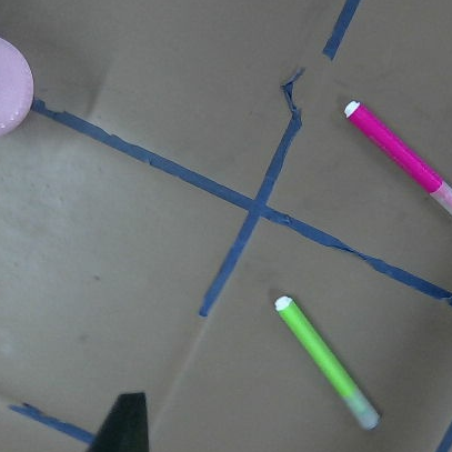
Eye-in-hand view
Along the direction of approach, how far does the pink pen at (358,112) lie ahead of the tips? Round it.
26 cm.
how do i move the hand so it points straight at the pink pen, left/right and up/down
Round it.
6 cm right, then 12 cm up.
